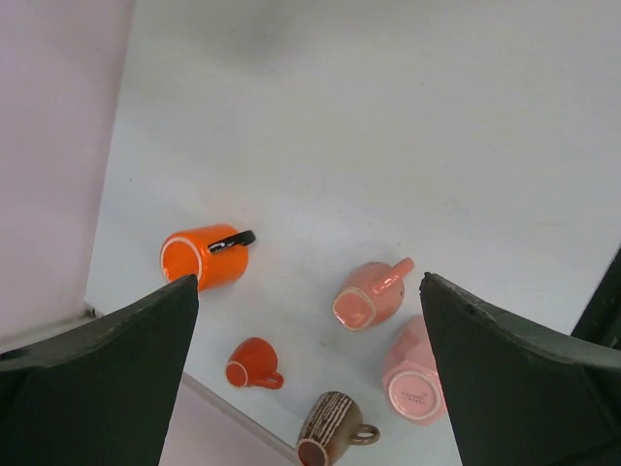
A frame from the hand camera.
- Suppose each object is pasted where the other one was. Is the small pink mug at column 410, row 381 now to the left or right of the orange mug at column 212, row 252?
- left
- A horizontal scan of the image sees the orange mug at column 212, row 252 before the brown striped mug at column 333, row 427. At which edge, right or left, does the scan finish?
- right
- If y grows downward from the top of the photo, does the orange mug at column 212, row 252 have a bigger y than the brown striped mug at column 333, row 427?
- no
